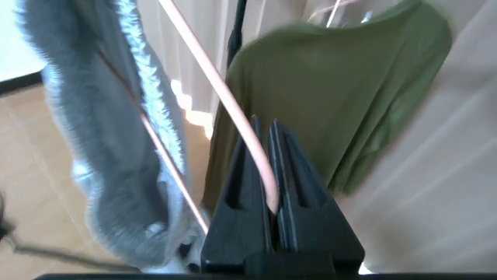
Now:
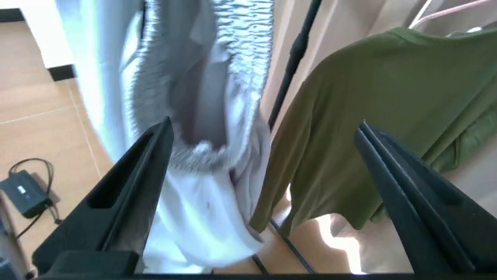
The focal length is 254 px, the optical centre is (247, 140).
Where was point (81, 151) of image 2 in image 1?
[33, 171]
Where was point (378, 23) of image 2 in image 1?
[307, 12]
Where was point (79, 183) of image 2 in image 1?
[37, 206]
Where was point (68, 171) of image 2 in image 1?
[22, 195]
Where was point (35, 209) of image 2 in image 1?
out of view
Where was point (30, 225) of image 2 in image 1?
out of view
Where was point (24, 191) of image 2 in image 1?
out of view
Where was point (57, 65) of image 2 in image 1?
out of view
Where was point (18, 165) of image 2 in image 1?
out of view
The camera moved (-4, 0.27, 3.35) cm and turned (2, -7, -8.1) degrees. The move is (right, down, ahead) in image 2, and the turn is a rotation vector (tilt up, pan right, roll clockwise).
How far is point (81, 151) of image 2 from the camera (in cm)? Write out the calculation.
Same point in image 1: (33, 171)
Lens distortion: small
Without the rotation = (33, 171) rotated by (-2, 7, 8.1) degrees = (78, 151)
Disparity in x = 78 − 81 = -3 px, too small to triangulate
Depth ≈ 123.9 cm
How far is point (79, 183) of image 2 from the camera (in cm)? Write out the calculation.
Same point in image 1: (37, 206)
Lens distortion: small
Without the rotation = (37, 206) rotated by (-2, 7, 8.1) degrees = (76, 183)
Disparity in x = 76 − 79 = -3 px, too small to triangulate
Depth ≈ 113.6 cm
